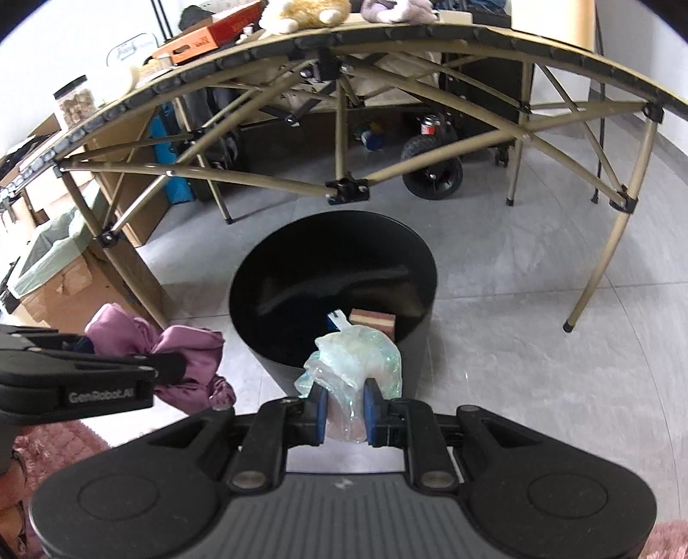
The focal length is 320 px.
### quick check: the spot at pixel column 230, row 218 or the spot at pixel column 496, row 262 closer to cam?
The spot at pixel column 496, row 262

### At what distance from the camera does the spot at pixel column 360, row 218 appear? Answer in centimeters. Roughly is fine.
Around 38 centimeters

### What is the Euclidean distance between the spot at pixel column 368, row 195 and the spot at pixel column 236, row 144? Answer in centimeters. Roughly is fine.
Around 61 centimeters

### From the spot at pixel column 360, row 218, how far is the spot at pixel column 164, row 171? Answer in centimeters. Roughly is fine.
Around 25 centimeters

### Which is nearest the camera out of the spot at pixel column 236, row 144 and the spot at pixel column 368, row 195?
The spot at pixel column 368, row 195

